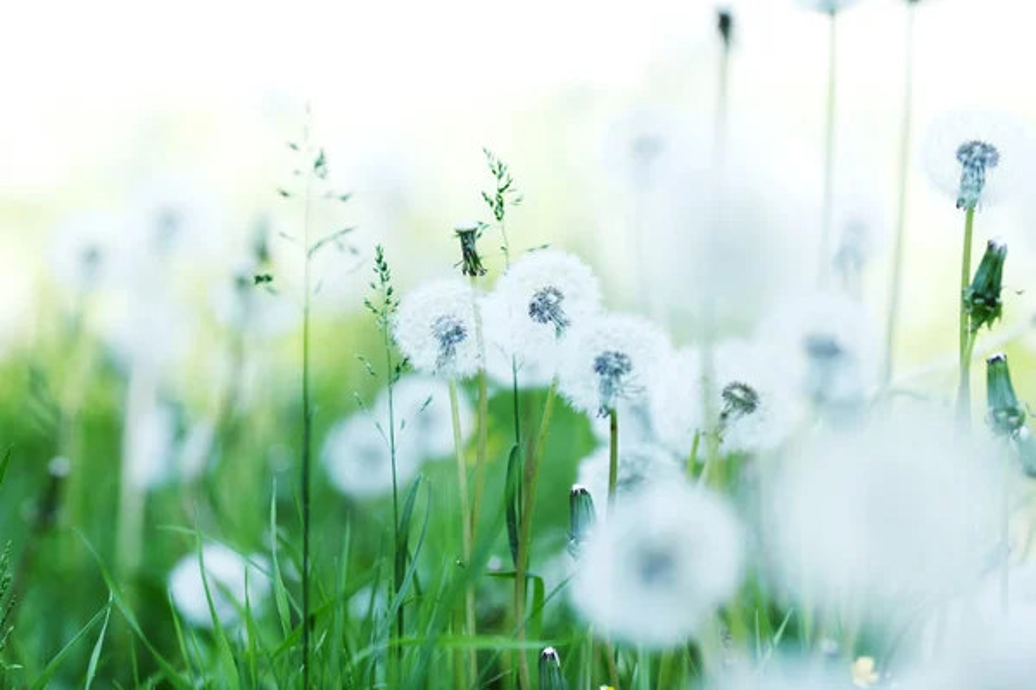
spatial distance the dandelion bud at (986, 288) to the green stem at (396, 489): 0.243m
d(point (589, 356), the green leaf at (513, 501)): 0.065m
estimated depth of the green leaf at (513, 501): 0.755m
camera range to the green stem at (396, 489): 0.748m
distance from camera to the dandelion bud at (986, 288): 0.753m
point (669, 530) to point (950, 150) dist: 0.251m
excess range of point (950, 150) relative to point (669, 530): 0.165m
